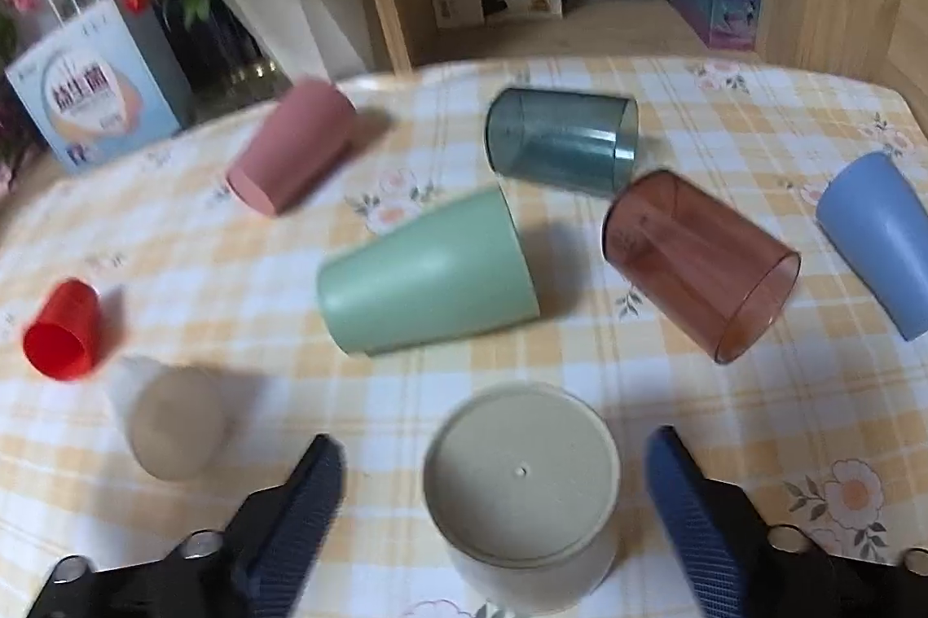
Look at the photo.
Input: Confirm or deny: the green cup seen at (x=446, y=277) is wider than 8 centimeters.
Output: no
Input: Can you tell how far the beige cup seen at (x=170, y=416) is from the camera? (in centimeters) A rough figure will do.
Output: Maybe 22 centimeters.
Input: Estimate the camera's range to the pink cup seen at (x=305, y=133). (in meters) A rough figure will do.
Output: Roughly 0.35 meters.
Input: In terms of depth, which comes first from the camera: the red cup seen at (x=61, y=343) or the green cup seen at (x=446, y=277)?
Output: It's the green cup.
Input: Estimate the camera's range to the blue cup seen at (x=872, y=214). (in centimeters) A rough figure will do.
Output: I'd say 23 centimeters.
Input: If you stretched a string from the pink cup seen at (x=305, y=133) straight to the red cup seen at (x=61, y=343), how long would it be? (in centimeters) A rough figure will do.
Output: Close to 27 centimeters.
